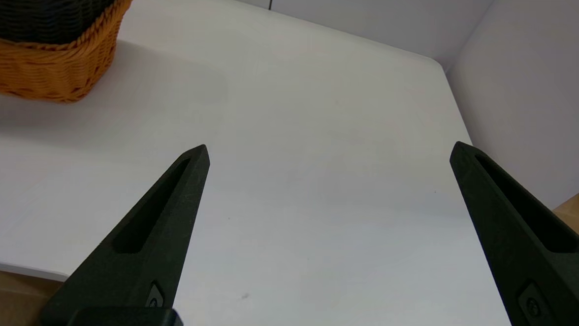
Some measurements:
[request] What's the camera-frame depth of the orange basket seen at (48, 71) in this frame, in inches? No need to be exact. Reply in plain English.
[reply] I'd say 12 inches.
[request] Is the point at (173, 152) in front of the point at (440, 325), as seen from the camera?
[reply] No
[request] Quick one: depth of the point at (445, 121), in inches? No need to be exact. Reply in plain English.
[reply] 19 inches, roughly.
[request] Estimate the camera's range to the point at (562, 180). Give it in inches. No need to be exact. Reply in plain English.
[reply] 14 inches.
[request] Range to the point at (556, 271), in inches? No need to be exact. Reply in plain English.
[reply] Approximately 3 inches.
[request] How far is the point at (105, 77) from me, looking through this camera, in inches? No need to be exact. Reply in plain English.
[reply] Its depth is about 16 inches.
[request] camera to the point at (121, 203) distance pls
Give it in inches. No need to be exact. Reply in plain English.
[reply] 11 inches, roughly.
